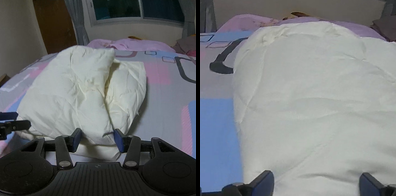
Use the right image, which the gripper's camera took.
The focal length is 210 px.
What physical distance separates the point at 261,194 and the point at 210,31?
194.1cm

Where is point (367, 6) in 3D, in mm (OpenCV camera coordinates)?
(681, -969, 1848)

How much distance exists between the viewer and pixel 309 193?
0.130 meters

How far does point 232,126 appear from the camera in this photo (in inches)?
10.56

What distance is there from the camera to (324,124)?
6.19 inches

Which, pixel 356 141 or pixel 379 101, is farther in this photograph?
pixel 379 101

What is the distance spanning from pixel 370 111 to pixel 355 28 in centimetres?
86.8

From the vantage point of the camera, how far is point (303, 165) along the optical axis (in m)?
0.142

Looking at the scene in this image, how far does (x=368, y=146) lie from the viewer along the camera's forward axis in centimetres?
14.3

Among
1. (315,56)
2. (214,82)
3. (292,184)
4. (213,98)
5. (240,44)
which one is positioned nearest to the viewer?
(292,184)

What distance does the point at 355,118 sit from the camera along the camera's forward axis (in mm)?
159

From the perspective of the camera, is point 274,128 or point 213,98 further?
point 213,98

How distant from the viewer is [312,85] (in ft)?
0.638

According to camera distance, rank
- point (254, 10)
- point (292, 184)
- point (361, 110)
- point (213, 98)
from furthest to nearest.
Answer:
point (254, 10)
point (213, 98)
point (361, 110)
point (292, 184)

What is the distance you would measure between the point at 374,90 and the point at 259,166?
125 mm

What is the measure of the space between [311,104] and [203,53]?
16.81 inches

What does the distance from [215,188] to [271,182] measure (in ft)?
0.311

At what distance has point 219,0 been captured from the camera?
1717 mm

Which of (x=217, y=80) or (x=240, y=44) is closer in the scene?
(x=217, y=80)

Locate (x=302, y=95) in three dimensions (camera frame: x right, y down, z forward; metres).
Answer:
(0.004, -0.003, 0.187)

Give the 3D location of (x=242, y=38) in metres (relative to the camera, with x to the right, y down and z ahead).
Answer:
(-0.172, -0.184, 0.590)

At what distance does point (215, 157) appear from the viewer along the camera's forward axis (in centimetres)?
22.1

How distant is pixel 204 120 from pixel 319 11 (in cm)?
184.3
